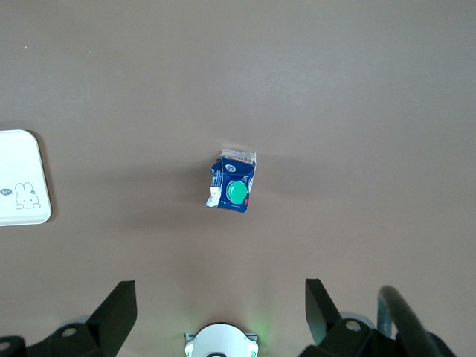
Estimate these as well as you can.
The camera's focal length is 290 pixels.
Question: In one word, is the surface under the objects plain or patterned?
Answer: Plain

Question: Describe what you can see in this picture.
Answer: A small blue and white carton with a green round cap sits near the middle of a plain, light surface. At the left edge is part of a white object with rounded corners and a small drawing of a rabbit-like animal on it. Black gripper parts and a white rounded object are visible along the bottom.

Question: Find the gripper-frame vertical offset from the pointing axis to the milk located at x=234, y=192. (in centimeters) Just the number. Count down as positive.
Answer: -0.8

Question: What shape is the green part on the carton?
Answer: It is round.

